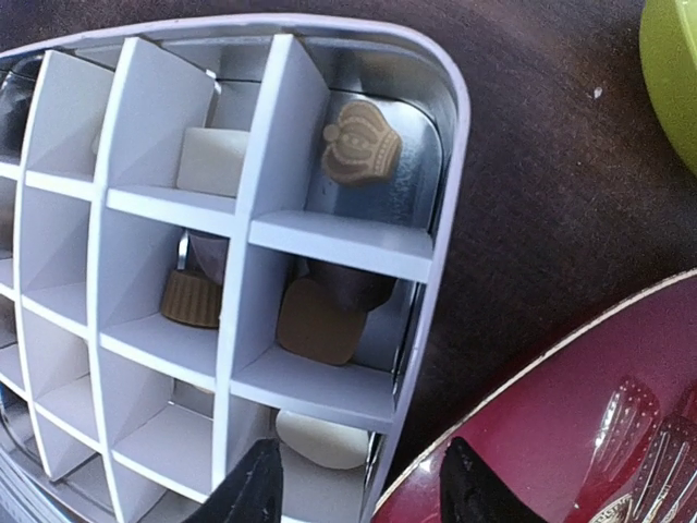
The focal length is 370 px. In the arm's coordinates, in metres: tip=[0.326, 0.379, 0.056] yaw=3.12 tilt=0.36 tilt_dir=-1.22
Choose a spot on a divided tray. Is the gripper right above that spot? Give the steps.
Divided tray: at (122, 435)
Going straight down, the gripper lands at: (367, 424)
Offset right in the image ≈ -0.086 m
Offset up in the image ≈ -0.007 m
Image right, in the arm's axes = (cos(yaw), sin(yaw)) = (cos(3.12), sin(3.12)) = (-1.000, 0.022)
Image up, in the arm's axes = (-sin(yaw), cos(yaw)) = (-0.022, -1.000)
Move = offset right × image right + offset up × image up = -0.086 × (-1.000, 0.022) + (-0.007) × (-0.022, -1.000) = (0.086, 0.005) m
Goal = tip + move = (0.326, 0.379) + (0.086, 0.005) = (0.412, 0.384) m
Length of the move = √(0.086² + 0.005²) = 0.086 m
Lined up (within 0.02 m)? 0.086 ≥ 0.02, so no
